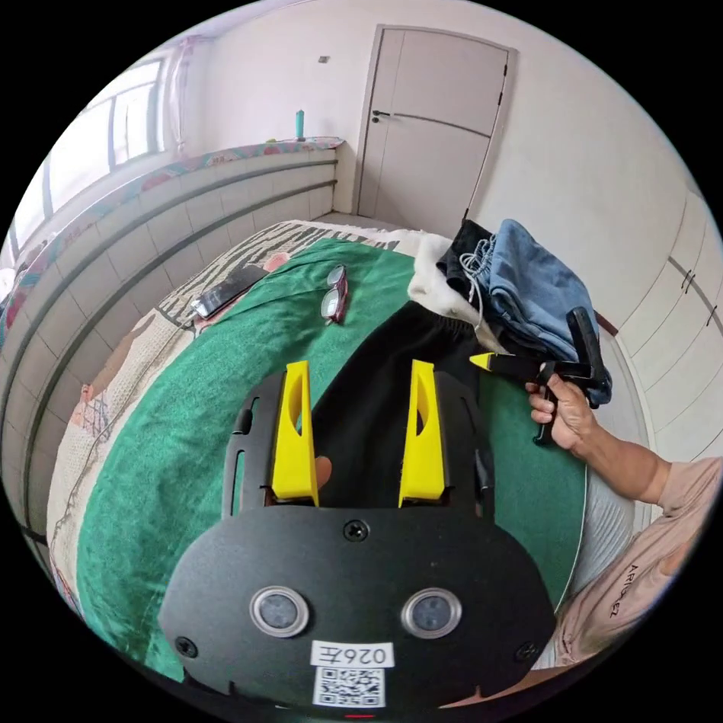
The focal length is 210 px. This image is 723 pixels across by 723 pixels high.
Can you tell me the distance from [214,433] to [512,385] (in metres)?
0.491

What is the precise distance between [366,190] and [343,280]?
6.902 ft

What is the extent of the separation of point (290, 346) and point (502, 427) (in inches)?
14.67

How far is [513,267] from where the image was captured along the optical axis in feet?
1.150

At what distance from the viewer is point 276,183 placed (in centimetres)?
123.3

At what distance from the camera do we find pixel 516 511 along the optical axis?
214 mm

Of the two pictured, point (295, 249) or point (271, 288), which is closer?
point (271, 288)

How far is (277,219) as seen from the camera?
145.5 centimetres

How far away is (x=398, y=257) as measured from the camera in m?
0.527

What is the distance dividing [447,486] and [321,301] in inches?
15.73

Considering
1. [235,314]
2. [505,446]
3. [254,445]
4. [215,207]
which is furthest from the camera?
[215,207]

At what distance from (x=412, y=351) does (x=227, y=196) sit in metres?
1.507

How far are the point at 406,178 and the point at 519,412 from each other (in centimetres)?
225.5

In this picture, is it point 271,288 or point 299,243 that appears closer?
point 271,288

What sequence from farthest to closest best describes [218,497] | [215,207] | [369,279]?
1. [215,207]
2. [369,279]
3. [218,497]

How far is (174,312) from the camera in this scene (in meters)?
0.368

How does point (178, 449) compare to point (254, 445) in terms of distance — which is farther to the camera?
point (178, 449)

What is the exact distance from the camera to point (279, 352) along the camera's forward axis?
33.3 centimetres

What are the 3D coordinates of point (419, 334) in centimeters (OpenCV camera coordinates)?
(9.6, -4.4, 34.6)

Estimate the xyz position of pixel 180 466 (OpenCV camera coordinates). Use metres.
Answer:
(-0.247, 0.141, 0.208)

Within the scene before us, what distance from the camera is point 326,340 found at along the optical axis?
363mm

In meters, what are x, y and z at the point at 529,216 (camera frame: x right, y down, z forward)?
(1.573, -1.373, 1.362)

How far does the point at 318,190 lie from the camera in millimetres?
1692
